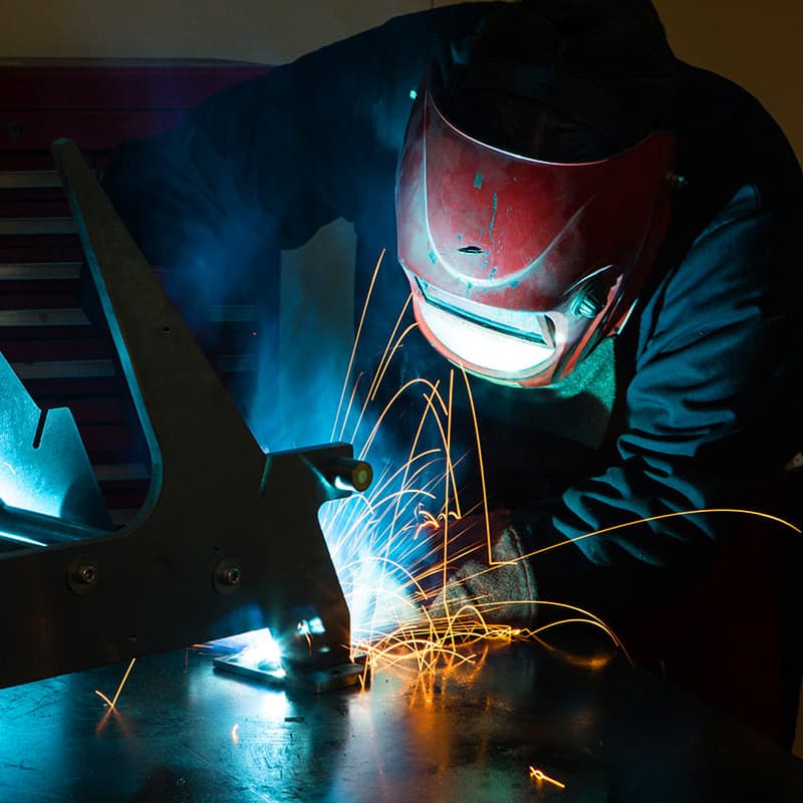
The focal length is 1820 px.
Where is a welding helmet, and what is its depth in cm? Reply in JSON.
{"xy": [523, 246], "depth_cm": 174.6}
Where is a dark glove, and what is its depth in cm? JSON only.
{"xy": [481, 573], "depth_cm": 178.9}
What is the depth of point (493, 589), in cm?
178.6
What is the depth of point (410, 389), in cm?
216.3
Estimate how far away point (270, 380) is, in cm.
226.4
